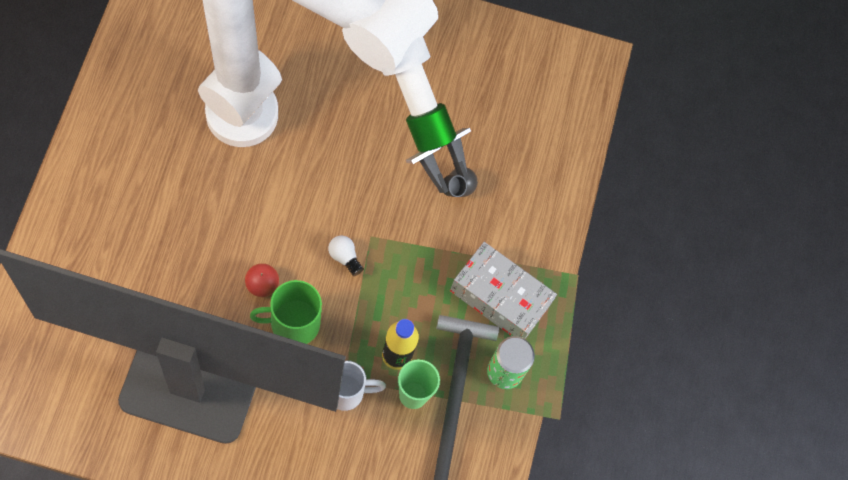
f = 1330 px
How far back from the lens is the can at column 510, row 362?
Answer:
It's 2.28 meters away.
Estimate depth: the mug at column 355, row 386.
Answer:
Somewhere near 2.36 meters.
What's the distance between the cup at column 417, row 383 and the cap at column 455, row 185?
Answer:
0.41 meters or so.
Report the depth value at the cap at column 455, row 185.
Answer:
2.17 meters from the camera.
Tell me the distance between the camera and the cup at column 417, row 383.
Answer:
Maybe 2.37 meters.
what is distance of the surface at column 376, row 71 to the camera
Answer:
About 2.59 meters.
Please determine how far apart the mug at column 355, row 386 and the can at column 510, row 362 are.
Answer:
About 0.29 meters apart.
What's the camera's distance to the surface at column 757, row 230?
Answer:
I'd estimate 3.50 meters.
